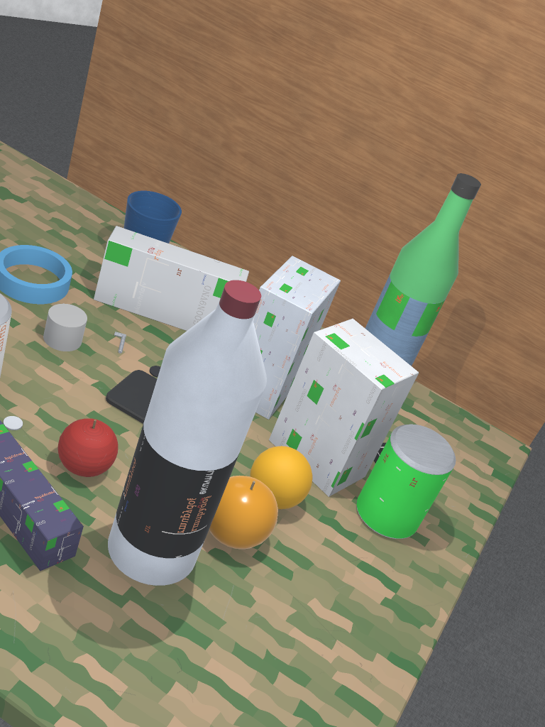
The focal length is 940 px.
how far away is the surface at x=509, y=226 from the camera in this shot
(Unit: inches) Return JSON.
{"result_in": 55.2}
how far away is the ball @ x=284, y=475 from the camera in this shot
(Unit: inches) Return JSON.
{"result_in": 38.0}
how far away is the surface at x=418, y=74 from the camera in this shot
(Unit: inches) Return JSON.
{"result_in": 53.9}
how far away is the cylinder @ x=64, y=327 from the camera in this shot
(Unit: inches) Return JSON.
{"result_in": 42.6}
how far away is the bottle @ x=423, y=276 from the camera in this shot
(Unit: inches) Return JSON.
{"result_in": 44.4}
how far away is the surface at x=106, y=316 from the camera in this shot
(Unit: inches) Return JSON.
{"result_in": 46.5}
